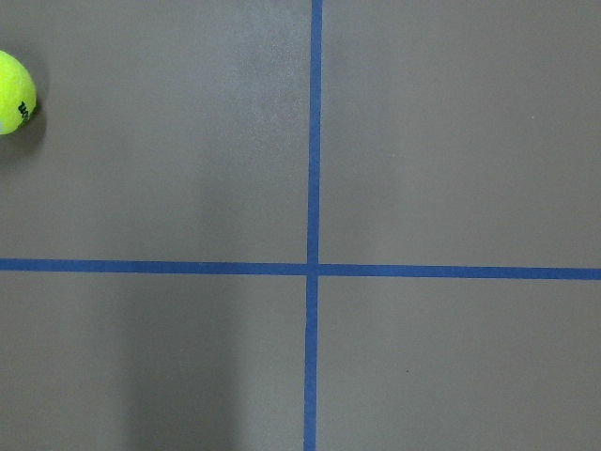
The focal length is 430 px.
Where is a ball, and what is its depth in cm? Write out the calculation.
Location: (17, 88)
Opposite edges: (18, 61), (18, 128)
Span in the image = 128 - 61 = 67 px
Actual span ≈ 5.1 cm
Distance = focal length × actual span / span in the image = 430 × 5.1 / 67 = 32.7 cm
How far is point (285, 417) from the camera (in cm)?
36.0
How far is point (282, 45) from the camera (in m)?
0.398
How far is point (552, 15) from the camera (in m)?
0.414
